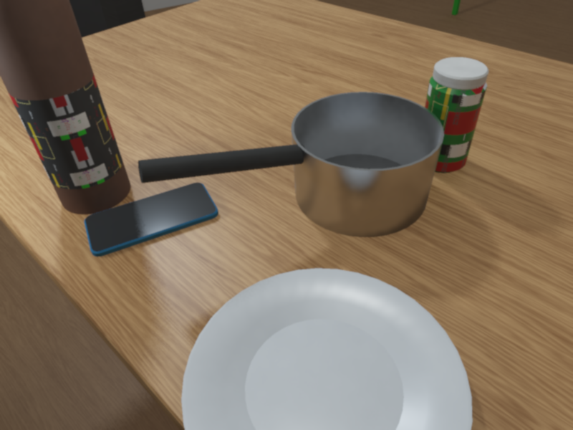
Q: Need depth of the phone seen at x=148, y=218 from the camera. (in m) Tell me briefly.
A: 0.540 metres from the camera.
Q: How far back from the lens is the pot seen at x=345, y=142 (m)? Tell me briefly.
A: Somewhere near 0.620 metres.
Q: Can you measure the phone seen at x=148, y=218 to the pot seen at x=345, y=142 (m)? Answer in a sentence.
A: I'd say 0.278 metres.
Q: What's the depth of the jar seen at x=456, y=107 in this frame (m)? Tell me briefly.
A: Looks like 0.530 metres.
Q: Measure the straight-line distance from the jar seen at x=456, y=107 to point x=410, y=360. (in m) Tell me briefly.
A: Straight line: 0.302 metres.
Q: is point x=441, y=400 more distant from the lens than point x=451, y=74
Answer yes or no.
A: no
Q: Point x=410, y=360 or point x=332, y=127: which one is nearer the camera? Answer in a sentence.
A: Point x=410, y=360 is nearer.
